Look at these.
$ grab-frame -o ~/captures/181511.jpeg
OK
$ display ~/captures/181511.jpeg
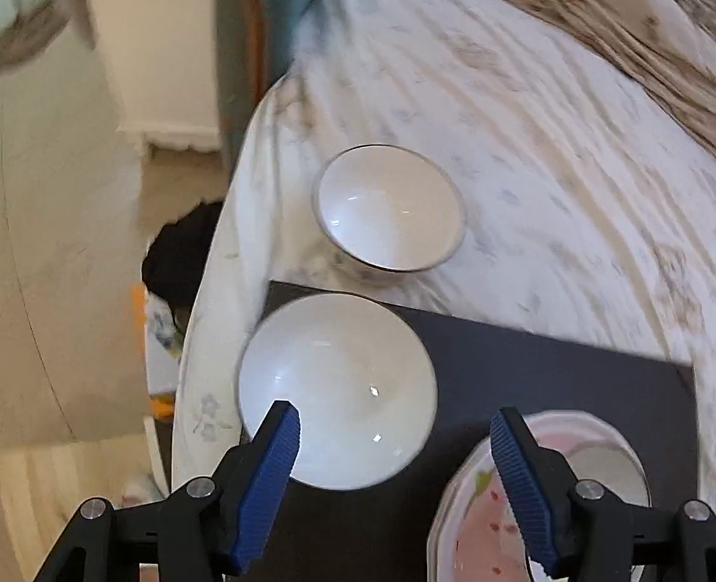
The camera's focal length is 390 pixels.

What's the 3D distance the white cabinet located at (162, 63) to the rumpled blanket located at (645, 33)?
106.1 cm

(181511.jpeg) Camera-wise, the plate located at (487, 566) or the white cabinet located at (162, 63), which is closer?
The plate

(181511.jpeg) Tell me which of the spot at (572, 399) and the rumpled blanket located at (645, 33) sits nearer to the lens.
The spot at (572, 399)

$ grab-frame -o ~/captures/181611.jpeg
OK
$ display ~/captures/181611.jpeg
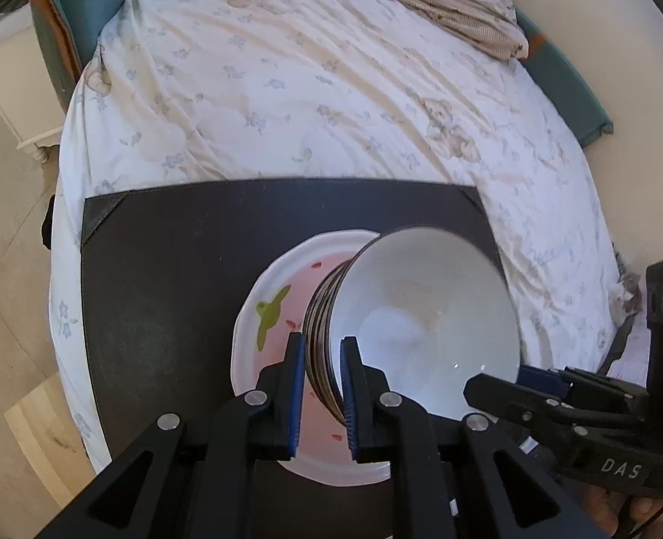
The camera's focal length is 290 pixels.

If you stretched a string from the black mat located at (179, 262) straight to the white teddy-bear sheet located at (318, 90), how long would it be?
27.7 cm

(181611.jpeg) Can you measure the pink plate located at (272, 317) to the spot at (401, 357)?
9.3 cm

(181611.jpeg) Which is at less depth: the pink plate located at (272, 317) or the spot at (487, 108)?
The pink plate located at (272, 317)

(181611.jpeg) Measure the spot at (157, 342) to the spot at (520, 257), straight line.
46.2 cm

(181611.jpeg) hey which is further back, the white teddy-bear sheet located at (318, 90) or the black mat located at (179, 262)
The white teddy-bear sheet

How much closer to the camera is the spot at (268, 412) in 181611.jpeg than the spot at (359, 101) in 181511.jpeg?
30.7 cm

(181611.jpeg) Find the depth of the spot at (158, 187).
22.0 cm

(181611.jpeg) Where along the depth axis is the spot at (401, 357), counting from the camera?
16.3 cm

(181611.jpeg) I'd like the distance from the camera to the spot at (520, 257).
36.4 cm

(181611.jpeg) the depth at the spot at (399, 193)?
31.9 cm

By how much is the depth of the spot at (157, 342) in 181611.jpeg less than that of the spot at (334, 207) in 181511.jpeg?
10.9 cm

